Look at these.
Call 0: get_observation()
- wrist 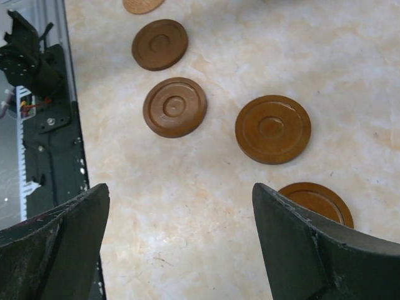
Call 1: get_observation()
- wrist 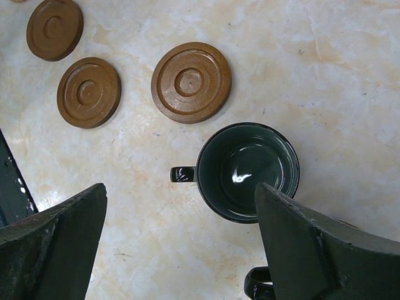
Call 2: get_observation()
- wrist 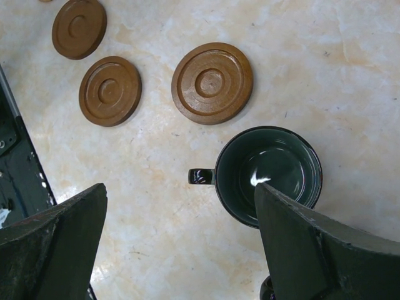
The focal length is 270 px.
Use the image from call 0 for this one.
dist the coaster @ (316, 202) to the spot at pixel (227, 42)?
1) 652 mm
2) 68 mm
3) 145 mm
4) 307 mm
4)
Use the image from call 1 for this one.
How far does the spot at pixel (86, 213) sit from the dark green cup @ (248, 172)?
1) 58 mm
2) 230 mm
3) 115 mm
2)
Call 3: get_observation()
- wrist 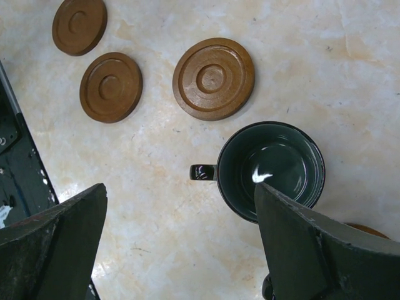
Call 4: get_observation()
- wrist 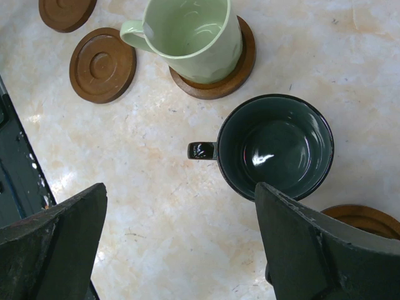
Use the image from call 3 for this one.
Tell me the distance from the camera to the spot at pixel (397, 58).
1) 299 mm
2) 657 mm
1)
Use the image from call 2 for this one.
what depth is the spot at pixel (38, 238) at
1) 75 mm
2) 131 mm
1)
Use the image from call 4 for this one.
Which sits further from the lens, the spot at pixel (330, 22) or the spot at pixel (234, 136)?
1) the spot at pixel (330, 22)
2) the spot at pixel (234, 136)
1)
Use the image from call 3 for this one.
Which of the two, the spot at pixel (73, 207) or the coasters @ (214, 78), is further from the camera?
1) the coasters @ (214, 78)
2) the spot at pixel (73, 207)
1)
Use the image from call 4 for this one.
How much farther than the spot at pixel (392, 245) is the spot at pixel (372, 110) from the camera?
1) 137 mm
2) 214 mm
2)
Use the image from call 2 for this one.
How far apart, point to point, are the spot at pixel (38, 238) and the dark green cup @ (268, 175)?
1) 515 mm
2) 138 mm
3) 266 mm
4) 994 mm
3)
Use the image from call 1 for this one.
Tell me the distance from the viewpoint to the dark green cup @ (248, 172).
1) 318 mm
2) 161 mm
1)
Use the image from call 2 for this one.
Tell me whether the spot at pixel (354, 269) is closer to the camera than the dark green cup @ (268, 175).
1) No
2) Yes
2)
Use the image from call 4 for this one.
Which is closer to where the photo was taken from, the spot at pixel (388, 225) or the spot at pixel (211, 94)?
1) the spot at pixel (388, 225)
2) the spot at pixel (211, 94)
1)
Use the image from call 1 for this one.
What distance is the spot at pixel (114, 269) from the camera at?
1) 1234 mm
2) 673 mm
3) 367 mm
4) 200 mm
3)
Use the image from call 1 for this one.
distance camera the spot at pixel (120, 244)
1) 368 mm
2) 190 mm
1)
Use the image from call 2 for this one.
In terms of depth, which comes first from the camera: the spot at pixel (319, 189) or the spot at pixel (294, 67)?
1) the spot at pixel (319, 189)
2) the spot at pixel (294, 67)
1)
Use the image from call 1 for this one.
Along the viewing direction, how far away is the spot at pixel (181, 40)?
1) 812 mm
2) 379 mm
2)
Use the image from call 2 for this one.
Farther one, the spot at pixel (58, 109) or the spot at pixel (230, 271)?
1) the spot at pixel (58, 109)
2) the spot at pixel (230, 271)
1)
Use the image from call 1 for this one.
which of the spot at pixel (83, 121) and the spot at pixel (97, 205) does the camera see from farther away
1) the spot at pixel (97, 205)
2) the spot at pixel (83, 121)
2)
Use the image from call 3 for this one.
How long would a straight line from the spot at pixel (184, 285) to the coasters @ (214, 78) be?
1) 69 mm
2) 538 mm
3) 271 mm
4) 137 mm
3)
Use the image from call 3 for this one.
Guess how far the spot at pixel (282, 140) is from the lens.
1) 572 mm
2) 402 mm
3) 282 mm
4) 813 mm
3)
